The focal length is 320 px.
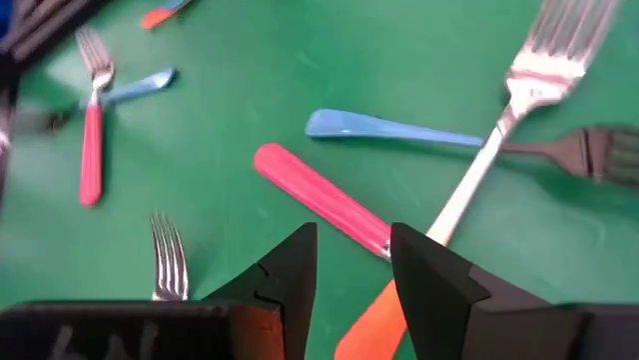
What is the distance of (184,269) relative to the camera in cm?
18.7

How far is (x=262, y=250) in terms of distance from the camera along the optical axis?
0.572 feet

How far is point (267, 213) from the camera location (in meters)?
0.182

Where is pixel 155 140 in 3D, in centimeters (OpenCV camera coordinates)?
(-13.4, -3.2, 25.5)

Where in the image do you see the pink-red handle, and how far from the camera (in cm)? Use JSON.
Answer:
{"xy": [321, 200], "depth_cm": 16.3}

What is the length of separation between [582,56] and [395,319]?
0.139m

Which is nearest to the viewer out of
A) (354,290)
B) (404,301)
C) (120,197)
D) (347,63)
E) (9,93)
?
(404,301)

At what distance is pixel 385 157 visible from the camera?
16.5 cm

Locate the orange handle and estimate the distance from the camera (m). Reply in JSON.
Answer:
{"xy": [371, 322], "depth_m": 0.135}

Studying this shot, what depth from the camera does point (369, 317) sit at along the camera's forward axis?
136 millimetres

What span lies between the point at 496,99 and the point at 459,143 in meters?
0.029

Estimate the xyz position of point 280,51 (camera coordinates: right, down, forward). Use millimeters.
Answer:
(-32, -94, 234)

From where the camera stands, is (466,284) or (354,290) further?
(354,290)

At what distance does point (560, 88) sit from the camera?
0.137m

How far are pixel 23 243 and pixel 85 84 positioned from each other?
16.6cm

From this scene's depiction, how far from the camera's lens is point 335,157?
17.8 centimetres

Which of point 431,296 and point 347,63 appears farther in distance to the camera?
point 347,63

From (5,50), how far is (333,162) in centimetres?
46.4

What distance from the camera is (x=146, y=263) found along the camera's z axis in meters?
0.206
